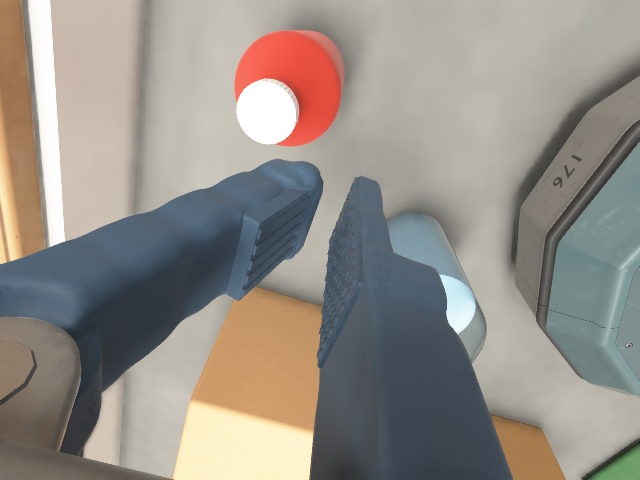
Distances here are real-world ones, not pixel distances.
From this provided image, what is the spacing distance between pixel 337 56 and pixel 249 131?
0.192m

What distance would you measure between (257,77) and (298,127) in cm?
5.0

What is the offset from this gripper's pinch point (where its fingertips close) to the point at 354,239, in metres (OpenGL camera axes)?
(0.001, -0.012, 0.045)

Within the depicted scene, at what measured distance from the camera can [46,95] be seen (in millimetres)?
360

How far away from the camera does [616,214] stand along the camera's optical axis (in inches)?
14.93

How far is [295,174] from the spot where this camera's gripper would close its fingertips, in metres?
0.035

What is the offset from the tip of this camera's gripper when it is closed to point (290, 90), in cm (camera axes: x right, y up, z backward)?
(-2.9, 9.2, -10.5)

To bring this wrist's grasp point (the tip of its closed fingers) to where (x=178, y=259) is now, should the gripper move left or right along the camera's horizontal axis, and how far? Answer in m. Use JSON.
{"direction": "left", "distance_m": 0.037}

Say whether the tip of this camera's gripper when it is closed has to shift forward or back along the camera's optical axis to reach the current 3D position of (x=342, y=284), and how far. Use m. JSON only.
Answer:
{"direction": "back", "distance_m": 0.051}

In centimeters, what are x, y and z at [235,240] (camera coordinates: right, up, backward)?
(-2.2, 0.0, -9.2)

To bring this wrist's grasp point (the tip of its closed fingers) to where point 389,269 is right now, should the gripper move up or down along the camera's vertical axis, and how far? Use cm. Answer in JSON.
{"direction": "down", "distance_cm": 1.9}

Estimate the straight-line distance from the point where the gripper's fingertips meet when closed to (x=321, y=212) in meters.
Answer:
0.450

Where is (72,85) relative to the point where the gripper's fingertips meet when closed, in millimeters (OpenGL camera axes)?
(-271, 151, -234)

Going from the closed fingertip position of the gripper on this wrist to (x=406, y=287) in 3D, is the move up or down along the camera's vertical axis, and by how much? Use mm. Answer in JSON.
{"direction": "down", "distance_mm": 23}

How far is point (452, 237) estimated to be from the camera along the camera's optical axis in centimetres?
59.8

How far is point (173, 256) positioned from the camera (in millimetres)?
70

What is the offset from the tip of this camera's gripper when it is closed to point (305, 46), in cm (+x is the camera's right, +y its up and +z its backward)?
(-2.0, 14.8, -15.1)

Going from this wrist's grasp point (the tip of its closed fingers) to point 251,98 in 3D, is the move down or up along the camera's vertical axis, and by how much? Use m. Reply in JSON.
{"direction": "up", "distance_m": 0.083}

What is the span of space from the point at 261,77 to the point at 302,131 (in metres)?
0.056

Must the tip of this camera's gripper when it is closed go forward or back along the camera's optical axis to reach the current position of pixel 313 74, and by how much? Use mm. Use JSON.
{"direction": "forward", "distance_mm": 147}
